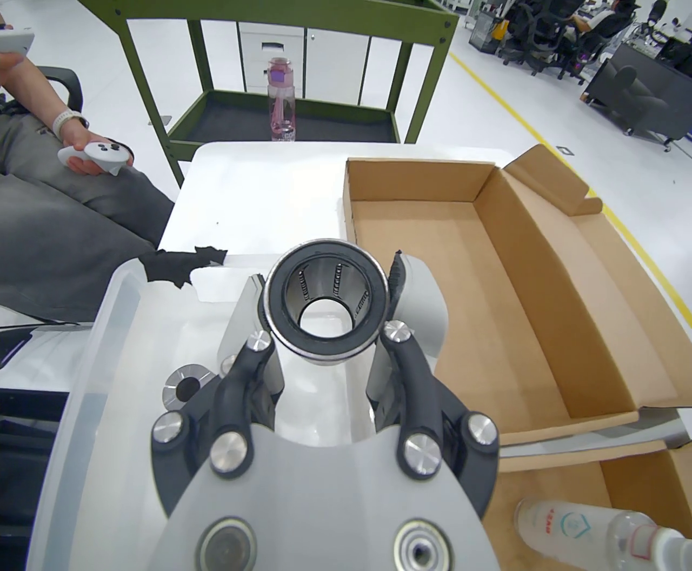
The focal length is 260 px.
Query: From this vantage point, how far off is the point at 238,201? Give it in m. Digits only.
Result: 0.382
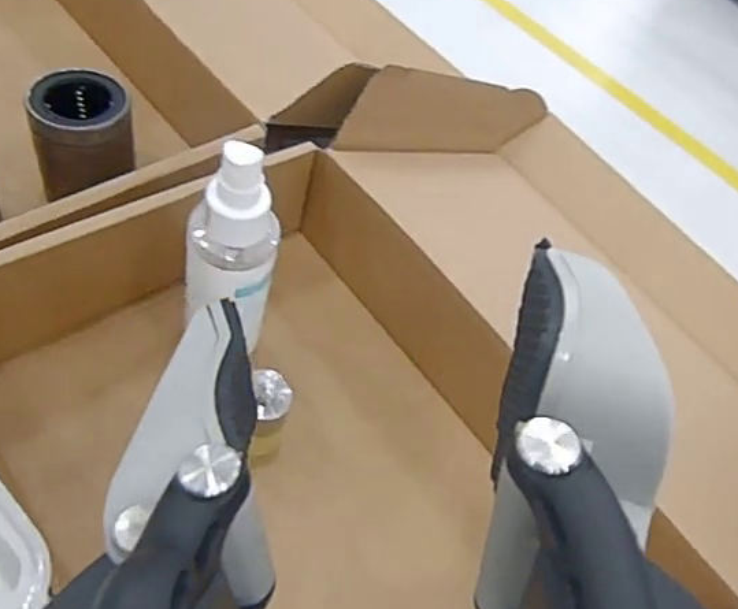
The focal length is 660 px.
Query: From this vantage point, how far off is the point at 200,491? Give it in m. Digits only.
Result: 0.087
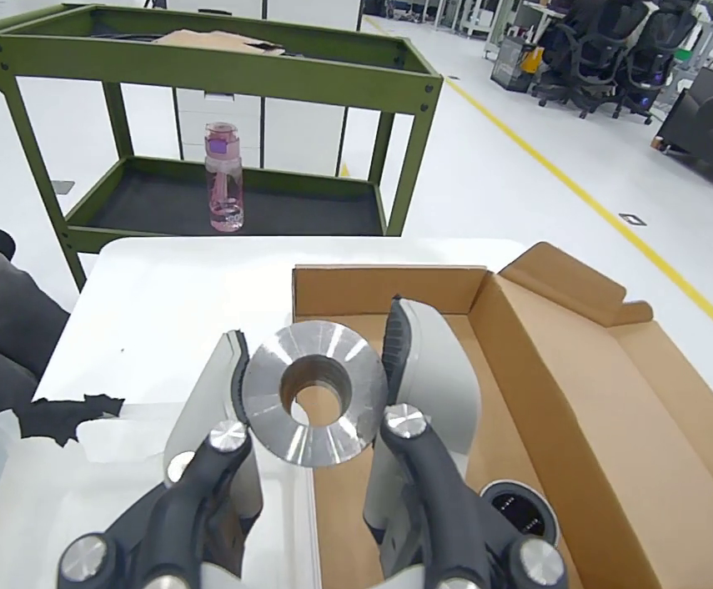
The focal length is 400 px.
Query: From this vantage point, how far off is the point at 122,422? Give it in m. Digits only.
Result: 0.239
